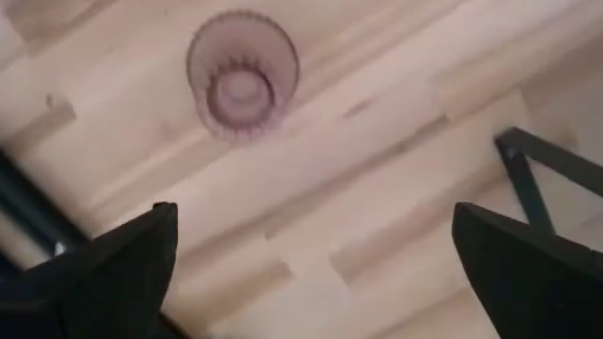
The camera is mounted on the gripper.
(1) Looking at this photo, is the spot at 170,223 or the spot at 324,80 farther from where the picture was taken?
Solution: The spot at 324,80
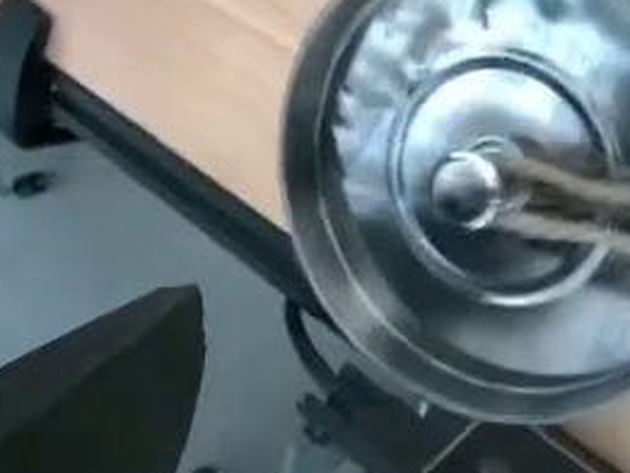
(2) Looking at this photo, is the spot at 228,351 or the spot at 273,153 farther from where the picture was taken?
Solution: The spot at 228,351
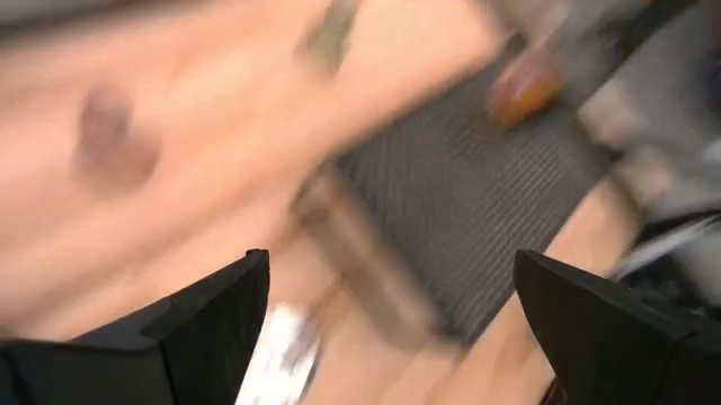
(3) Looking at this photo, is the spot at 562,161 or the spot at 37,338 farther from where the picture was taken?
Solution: The spot at 562,161
